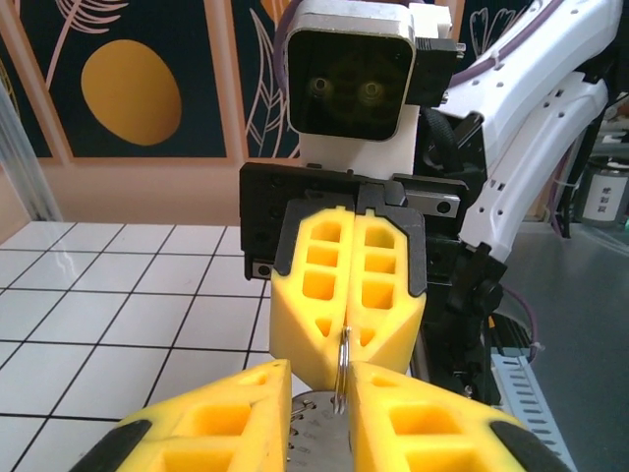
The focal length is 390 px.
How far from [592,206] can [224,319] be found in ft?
2.15

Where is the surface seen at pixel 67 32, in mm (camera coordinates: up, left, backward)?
(339, 405, -635)

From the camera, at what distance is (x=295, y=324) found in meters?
0.12

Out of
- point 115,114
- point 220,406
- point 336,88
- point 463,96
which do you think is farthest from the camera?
point 115,114

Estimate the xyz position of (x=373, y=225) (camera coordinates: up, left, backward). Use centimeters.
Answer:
(0.5, -2.2, -14.1)

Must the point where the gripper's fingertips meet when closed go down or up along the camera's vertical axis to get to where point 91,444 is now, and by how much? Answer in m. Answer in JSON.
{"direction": "down", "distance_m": 0.176}

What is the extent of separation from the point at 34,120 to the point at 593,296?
0.99m

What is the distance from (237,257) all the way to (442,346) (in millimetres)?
355

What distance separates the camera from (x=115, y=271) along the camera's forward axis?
24.68 inches

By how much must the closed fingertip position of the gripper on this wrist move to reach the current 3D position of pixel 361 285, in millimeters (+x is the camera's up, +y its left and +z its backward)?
(19, -14, -29)

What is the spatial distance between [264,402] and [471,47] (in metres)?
0.67

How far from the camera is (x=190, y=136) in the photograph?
0.72m

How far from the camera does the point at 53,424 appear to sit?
41.1 centimetres

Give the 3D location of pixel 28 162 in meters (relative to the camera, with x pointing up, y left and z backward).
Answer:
(0.148, 0.558, -0.754)

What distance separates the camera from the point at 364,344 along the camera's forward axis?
4.47 inches

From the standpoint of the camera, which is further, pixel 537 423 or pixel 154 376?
pixel 154 376

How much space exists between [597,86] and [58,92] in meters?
0.80

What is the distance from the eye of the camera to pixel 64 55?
65.5 centimetres

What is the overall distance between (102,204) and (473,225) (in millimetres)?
727

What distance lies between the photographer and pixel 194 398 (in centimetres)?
7.2

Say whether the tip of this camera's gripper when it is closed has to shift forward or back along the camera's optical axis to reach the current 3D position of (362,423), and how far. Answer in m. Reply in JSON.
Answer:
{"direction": "back", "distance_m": 0.023}

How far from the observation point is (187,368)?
0.47m

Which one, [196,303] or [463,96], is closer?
[463,96]

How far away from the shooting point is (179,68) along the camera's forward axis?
65.2 centimetres

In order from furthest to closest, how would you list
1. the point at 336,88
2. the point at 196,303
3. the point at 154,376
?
the point at 196,303, the point at 154,376, the point at 336,88

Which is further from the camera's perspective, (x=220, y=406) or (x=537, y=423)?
(x=537, y=423)

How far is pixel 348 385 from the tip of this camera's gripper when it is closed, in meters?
0.007
